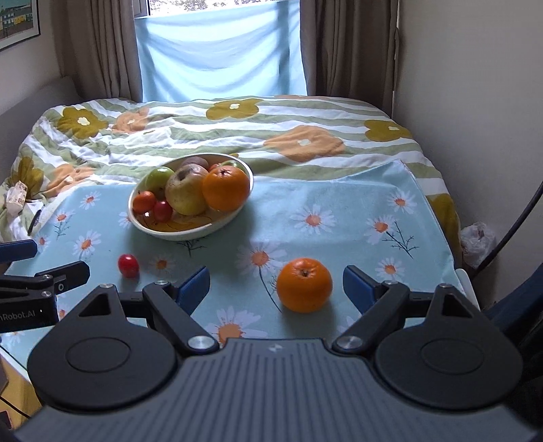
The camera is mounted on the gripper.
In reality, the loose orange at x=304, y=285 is 5.6 cm wide.
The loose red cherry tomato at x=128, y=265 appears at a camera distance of 27.2 cm.
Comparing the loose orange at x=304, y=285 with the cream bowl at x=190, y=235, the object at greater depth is the cream bowl.
